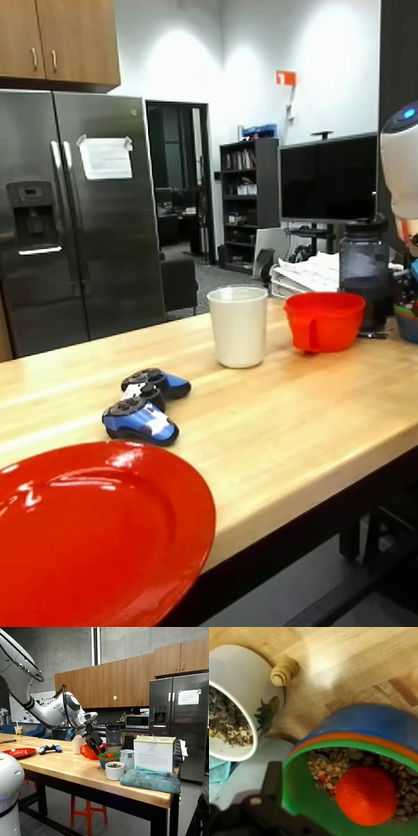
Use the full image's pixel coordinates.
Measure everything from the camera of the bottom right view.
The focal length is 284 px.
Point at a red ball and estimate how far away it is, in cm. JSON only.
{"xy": [366, 795], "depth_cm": 20.0}
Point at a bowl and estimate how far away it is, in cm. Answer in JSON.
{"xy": [308, 807], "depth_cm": 23.4}
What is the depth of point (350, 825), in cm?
22.7
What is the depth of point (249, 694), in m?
0.198
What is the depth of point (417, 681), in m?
0.187
